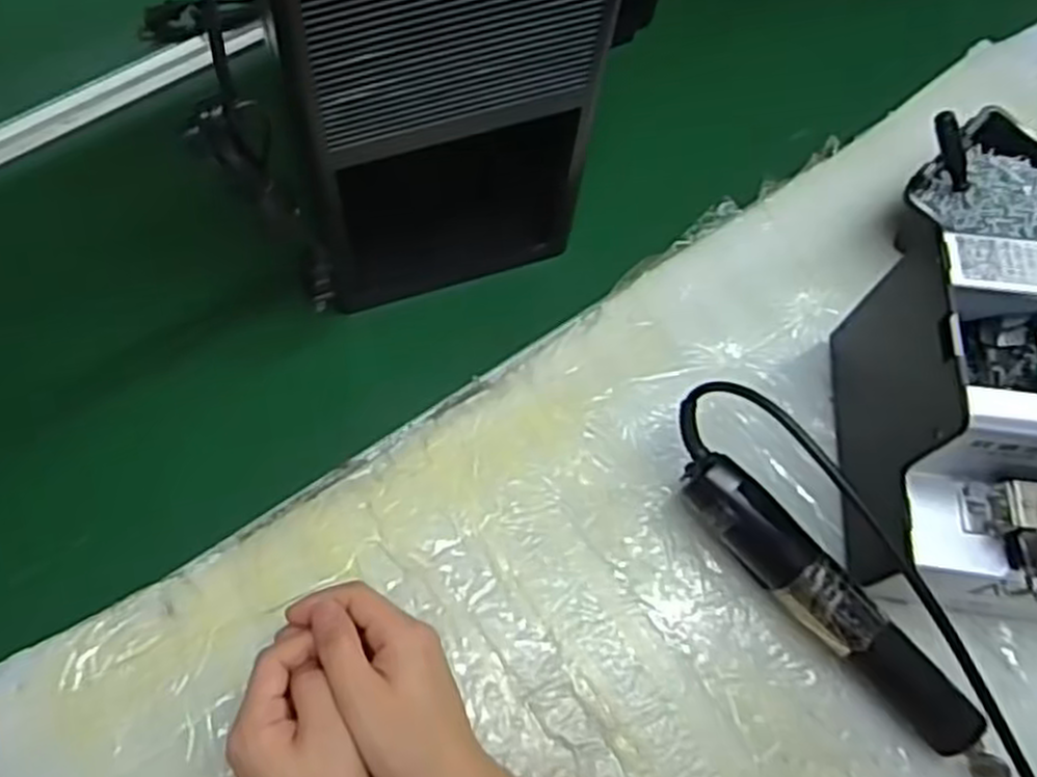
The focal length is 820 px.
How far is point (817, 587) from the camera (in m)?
0.461
